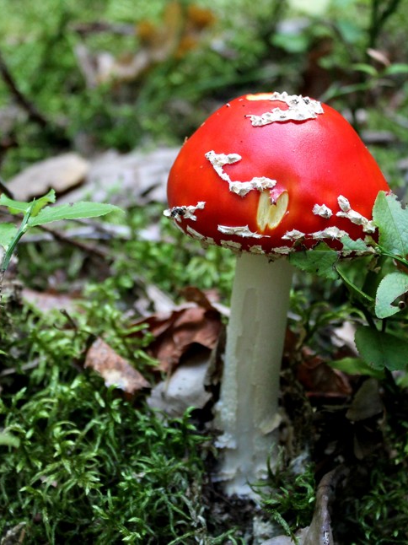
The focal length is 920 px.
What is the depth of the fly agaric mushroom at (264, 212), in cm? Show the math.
Endpoints: (365, 145), (221, 478)
Real size ≈ 10.6 cm
Size in pixels = √((365 - 221)² + (478 - 145)²) = 363 px
Depth = focal length × real size / size in pixels = 920 × 10.6 / 363 = 26.9 cm
